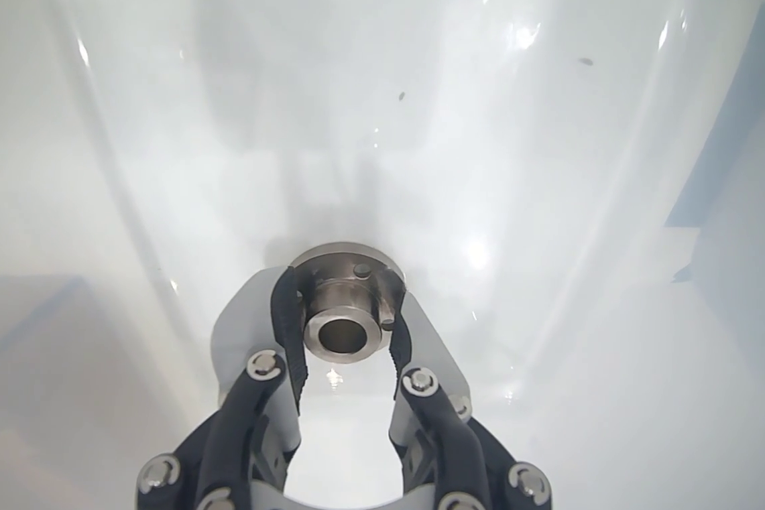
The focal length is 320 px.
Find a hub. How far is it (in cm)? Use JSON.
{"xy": [342, 332], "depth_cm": 12.4}
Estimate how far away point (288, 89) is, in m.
0.093
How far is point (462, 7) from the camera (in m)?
0.080
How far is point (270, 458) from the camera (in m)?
0.082
